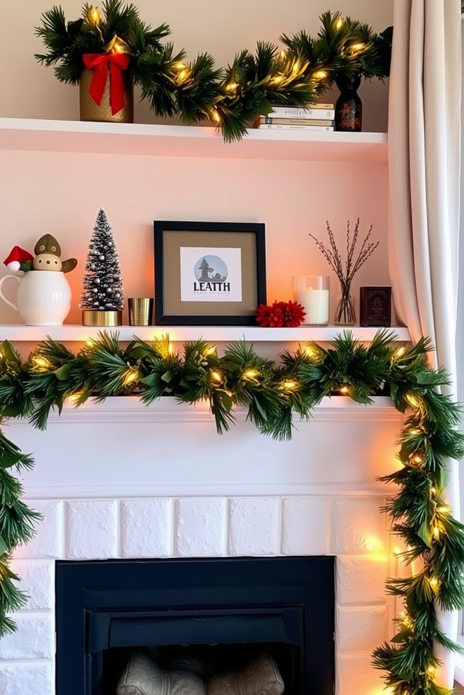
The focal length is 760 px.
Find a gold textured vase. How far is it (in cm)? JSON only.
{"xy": [105, 104], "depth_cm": 199.5}
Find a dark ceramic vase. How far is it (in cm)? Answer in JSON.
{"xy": [348, 105], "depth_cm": 209.1}
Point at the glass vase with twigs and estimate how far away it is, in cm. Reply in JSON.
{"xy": [345, 267], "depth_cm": 222.4}
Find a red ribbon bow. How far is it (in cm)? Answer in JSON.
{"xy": [101, 76], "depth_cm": 197.7}
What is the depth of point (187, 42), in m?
2.168
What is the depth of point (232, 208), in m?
2.195
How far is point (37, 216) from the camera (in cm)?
214.2
